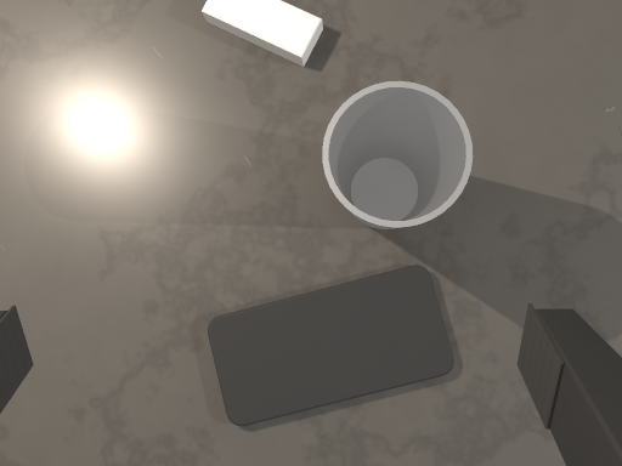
[request] Guess how far the block at pixel 267,26 is from the lens.
[reply] 371 millimeters
[request] What depth would a depth sensor at the camera report for the phone at pixel 329,345?
[reply] 356 millimeters
[request] Tell me how far it is between the spot at 277,436 and the spot at 536,303.
[reply] 181 millimeters
[request] The block at pixel 267,26 to the phone at pixel 329,345, how far?
[reply] 206 millimeters
[request] What's the camera depth reading for the cup at pixel 397,154?
[reply] 359 millimeters
